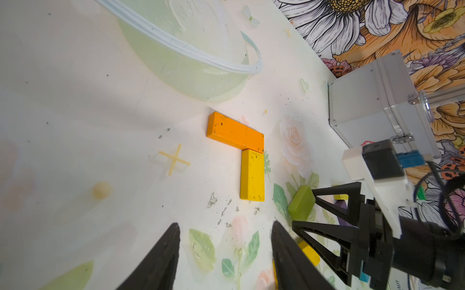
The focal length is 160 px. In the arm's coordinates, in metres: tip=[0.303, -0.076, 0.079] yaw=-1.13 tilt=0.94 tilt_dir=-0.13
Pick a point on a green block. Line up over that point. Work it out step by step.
Green block: at (300, 207)
Spot straight below the gripper: (179, 216)
Error right in the picture ~ 0.192 m
Error up in the picture ~ -0.002 m
Picture right, in the arm's axes = (cos(yaw), sin(yaw)) = (cos(-1.13), sin(-1.13)) = (0.427, -0.904)
Picture up, in the arm's axes = (-sin(yaw), cos(yaw)) = (0.904, 0.427)
Move = error right * picture right + error up * picture up = 0.192 * (0.427, -0.904) + (-0.002) * (0.904, 0.427) = (0.080, -0.174) m
Goal = tip + move = (0.303, -0.076) + (0.080, -0.174) = (0.383, -0.250) m
Length of the move = sqrt(0.080**2 + (-0.174)**2) = 0.192 m
Lined up to begin with (within 0.02 m)? 0.192 >= 0.02, so no
